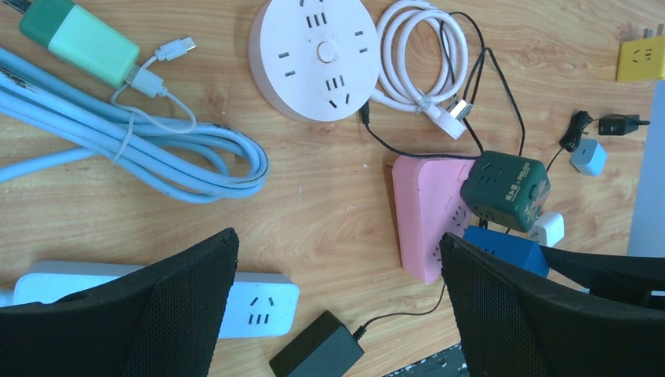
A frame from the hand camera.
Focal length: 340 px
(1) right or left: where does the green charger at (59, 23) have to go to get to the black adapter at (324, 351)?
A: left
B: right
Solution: B
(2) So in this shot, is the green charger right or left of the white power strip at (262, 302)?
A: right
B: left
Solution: B
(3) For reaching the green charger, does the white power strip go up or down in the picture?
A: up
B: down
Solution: A
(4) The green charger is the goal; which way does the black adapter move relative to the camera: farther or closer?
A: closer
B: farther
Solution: A
